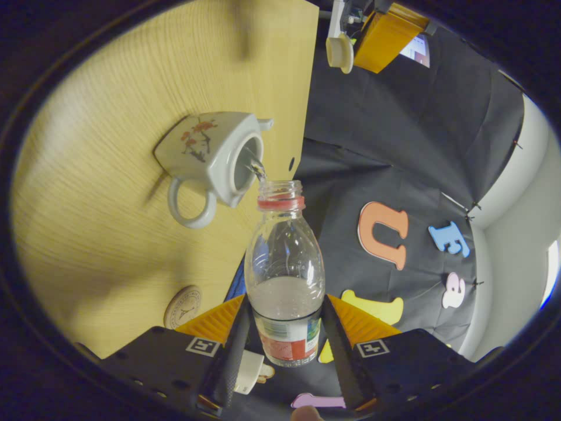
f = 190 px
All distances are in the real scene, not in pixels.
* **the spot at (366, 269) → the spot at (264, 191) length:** 71.8 cm
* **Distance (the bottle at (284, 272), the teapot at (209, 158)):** 9.0 cm
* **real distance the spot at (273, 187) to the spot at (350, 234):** 70.4 cm
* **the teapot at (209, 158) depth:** 10.0 cm
